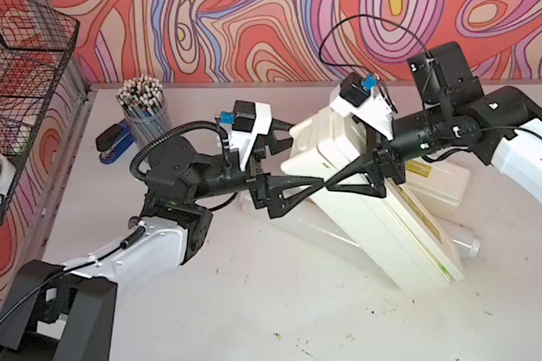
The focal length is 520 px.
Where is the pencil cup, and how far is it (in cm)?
(141, 100), 95.0 cm
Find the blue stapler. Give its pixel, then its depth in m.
(110, 140), 1.066 m
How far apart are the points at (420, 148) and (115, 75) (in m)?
0.862
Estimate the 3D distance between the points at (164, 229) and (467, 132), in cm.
37.5
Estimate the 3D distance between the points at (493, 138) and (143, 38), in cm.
86.6
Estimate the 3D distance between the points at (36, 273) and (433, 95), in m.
0.468
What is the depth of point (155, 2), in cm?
109.6
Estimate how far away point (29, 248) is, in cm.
101.2
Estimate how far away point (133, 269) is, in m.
0.538
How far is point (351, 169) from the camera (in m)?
0.657
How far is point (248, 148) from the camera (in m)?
0.666
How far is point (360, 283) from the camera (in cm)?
92.3
